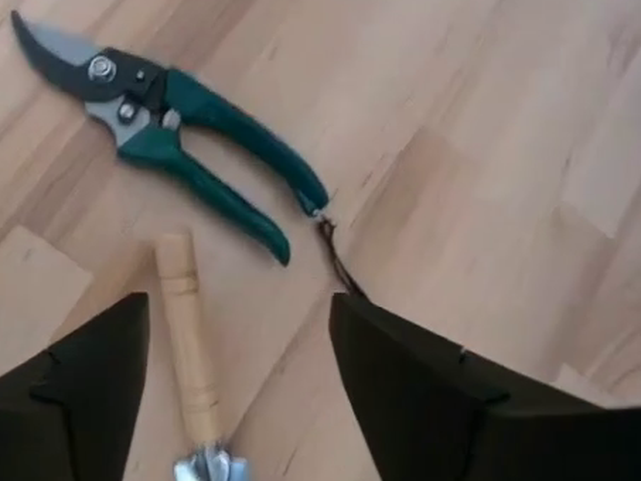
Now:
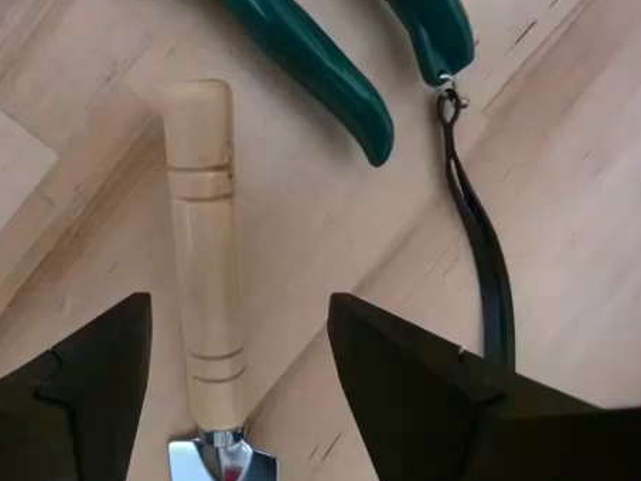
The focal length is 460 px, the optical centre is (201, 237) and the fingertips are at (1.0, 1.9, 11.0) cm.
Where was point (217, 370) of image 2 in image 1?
[200, 399]
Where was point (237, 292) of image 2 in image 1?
[207, 347]
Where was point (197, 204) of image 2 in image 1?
[179, 296]
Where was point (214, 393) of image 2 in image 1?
[200, 419]
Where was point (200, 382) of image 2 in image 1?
[191, 413]
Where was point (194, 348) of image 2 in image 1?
[185, 384]
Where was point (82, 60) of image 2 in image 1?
[107, 221]
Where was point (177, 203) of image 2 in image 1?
[168, 296]
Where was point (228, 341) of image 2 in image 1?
[205, 376]
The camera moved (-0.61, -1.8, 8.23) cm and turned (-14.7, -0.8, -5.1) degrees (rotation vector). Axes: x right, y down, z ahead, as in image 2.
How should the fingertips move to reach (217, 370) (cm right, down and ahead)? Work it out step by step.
In image 1: (200, 399)
Lens distortion: small
With the camera's turn undone = (200, 399) rotated by (14.7, 0.8, 5.1) degrees = (198, 275)
Shift in y = 275 - 370 = -95 px
Pixels from centre = 275 - 237 = 38 px
Depth = (focal length × move down - pixels from centre × move ahead) / shift = (460 × (-1.8) - 38 × 8.23) / (-95) = (-828 - 312.74) / (-95) = -1140.74 / (-95) = 12.0 cm
Right of the camera = (x - centre x) × depth / focal length = (217 - 201) × 12.0 / 460 = 0.4 cm
Down from the camera = (y - centre y) × depth / focal length = (370 - 237) × 12.0 / 460 = 3.5 cm
Offset = (right, down, depth) - fingertips = (0.4, 3.5, 12.0) - (1.0, 1.9, 11.0) = (-0.6, 1.6, 1.0) cm
If I closed now, would that point be between the fingertips? no
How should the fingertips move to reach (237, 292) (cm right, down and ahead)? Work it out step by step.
In image 1: (207, 347)
Lens distortion: small
With the camera's turn undone = (207, 347) rotated by (14.7, 0.8, 5.1) degrees = (209, 227)
Shift in y = 227 - 292 = -65 px
Pixels from centre = 227 - 237 = -10 px
Depth = (focal length × move down - pixels from centre × move ahead) / shift = (460 × (-1.8) - (-10) × 8.23) / (-65) = (-828 - (-82.3)) / (-65) = -745.7 / (-65) = 11.5 cm
Right of the camera = (x - centre x) × depth / focal length = (237 - 201) × 11.5 / 460 = 0.9 cm
Down from the camera = (y - centre y) × depth / focal length = (292 - 237) × 11.5 / 460 = 1.4 cm
Offset = (right, down, depth) - fingertips = (0.9, 1.4, 11.5) - (1.0, 1.9, 11.0) = (-0.1, -0.5, 0.5) cm
If I closed now, would that point be between the fingertips? maybe
